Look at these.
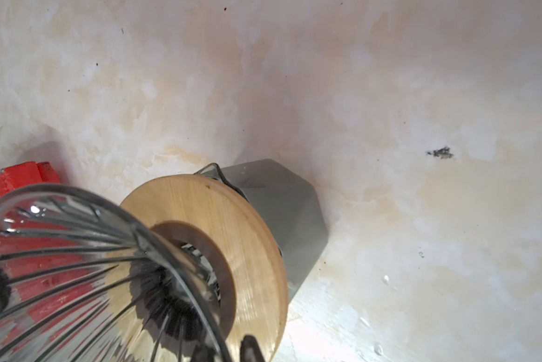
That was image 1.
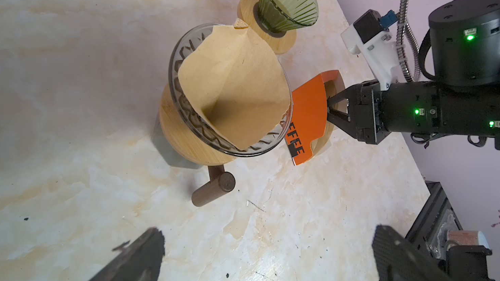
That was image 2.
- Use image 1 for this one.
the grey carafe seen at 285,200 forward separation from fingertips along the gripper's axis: 0.138 m
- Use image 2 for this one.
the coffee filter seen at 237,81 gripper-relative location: 0.026 m left, 0.014 m up, 0.151 m forward
